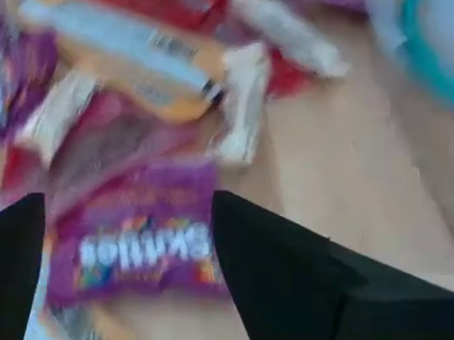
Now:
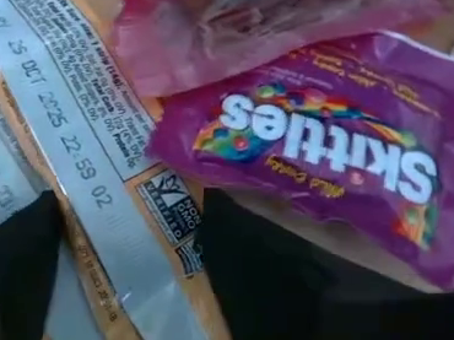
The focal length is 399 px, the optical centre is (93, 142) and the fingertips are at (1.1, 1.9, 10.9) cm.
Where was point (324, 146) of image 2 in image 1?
[141, 251]
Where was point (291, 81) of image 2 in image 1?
[107, 216]
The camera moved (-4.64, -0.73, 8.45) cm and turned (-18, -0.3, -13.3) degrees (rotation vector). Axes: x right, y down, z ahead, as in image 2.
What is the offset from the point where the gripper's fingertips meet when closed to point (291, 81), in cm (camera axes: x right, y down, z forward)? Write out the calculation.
Same point in image 1: (107, 216)
Lens distortion: small
Corrected for the turn = (107, 216) rotated by (18, 0.3, 13.3) degrees = (106, 92)
Disparity in x = 106 - 291 = -185 px
Pixels from centre = 106 - 93 = 13 px
Depth = (focal length × move right - pixels from centre × move ahead) / disparity = (399 × (-4.64) - 13 × 8.45) / (-185) = (-1851.36 - 109.85) / (-185) = -1961.21 / (-185) = 10.6 cm
Right of the camera = (x - centre x) × depth / focal length = (291 - 93) × 10.6 / 399 = 5.3 cm
Down from the camera = (y - centre y) × depth / focal length = (81 - 142) × 10.6 / 399 = -1.6 cm
From the fingertips = (right, down, depth) - fingertips = (5.3, -1.6, 10.6) - (1.1, 1.9, 10.9) = (4.2, -3.5, -0.3) cm
Between the fingers? no
